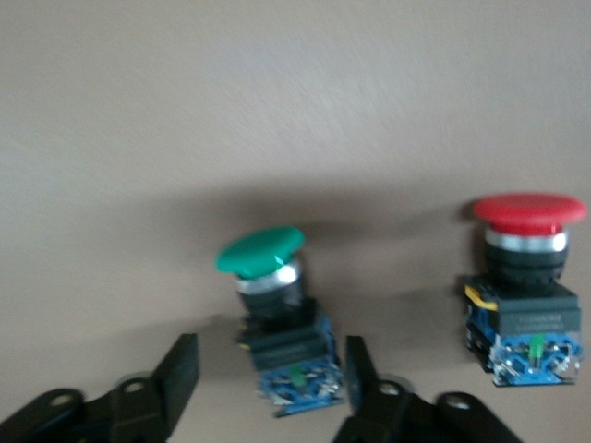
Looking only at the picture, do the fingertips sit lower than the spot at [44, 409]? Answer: no
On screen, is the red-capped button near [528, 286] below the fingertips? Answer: no
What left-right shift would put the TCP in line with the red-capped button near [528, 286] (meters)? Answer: right by 0.106 meters
